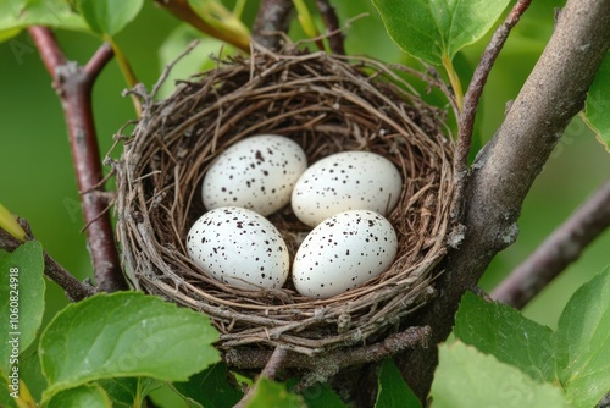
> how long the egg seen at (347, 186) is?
2.1 cm end to end.
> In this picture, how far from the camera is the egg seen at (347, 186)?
About 24.9 cm from the camera.
